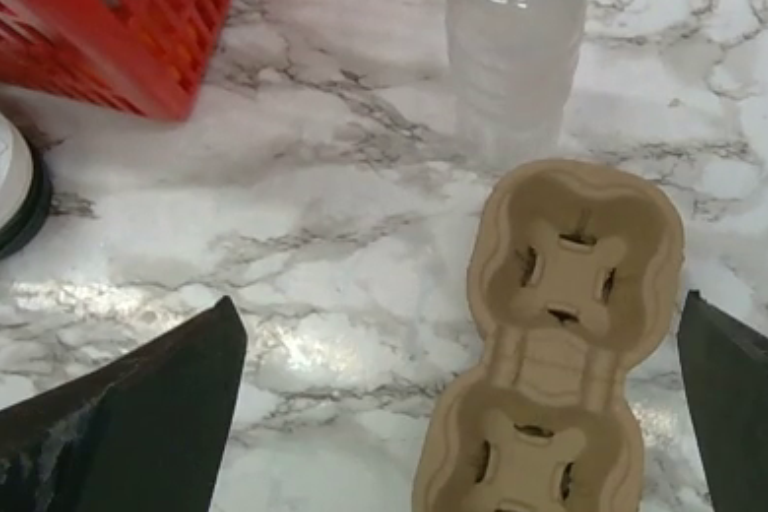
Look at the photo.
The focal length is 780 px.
Input: From the wrist camera, does the cup carrier at 548,384 show up left or right of the gripper? Reply in plain English.
Output: The cup carrier at 548,384? right.
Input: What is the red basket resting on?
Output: A marble-patterned surface
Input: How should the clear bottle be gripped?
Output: Gently, around its sides, without squeezing
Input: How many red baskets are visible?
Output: One
Input: How far is it, along the gripper's heading, from the fingertips to the cup carrier at 548,384, in inches? Reply in plain English.
Output: Something like 4.0 inches.
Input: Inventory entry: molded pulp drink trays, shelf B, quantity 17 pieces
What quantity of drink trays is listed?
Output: The entry lists 17 pieces.
